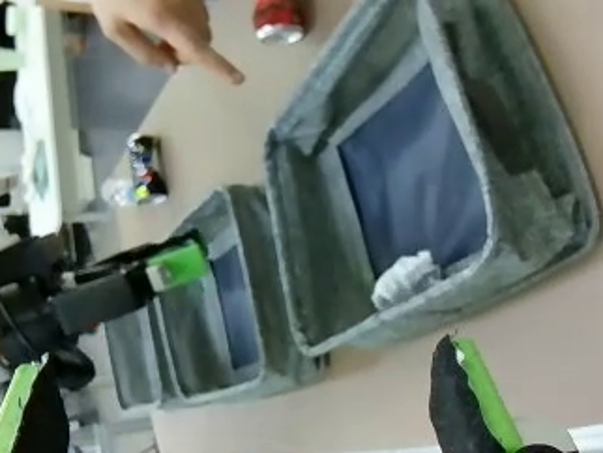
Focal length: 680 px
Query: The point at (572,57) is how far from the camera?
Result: It's roughly 419 millimeters from the lens.
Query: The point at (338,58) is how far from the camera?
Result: It's roughly 534 millimeters from the lens.
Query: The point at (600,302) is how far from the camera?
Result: It's roughly 417 millimeters from the lens.
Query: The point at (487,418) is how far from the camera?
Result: It's roughly 112 millimeters from the lens.
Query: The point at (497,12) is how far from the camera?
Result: It's roughly 459 millimeters from the lens.
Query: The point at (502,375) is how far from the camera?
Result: It's roughly 497 millimeters from the lens.
